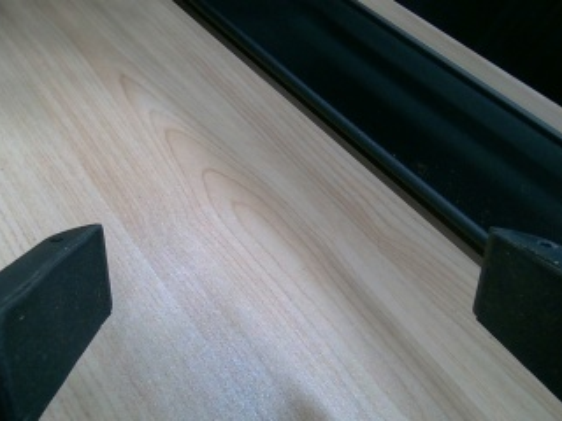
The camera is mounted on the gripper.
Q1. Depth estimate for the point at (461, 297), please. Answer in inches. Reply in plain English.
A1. I'd estimate 9 inches.

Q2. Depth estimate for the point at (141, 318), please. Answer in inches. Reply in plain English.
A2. I'd estimate 6 inches.

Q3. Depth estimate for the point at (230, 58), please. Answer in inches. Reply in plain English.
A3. I'd estimate 12 inches.

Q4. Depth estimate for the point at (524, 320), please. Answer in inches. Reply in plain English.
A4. I'd estimate 3 inches.

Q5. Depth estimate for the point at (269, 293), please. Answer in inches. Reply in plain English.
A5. I'd estimate 7 inches.

